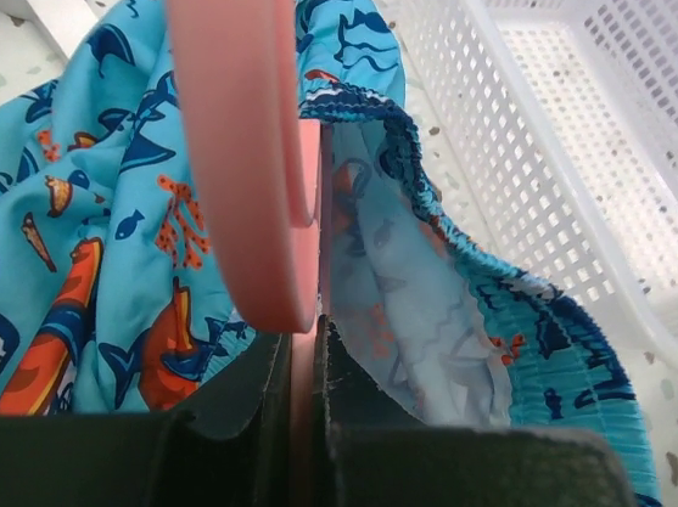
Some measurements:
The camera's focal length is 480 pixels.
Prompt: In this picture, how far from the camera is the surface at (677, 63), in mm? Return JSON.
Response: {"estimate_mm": 386}

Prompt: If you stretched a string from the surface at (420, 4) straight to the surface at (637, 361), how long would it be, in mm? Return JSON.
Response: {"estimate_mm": 287}

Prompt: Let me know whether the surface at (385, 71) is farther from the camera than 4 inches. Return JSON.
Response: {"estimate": true}

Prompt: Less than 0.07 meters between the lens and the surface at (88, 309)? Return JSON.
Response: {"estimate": false}

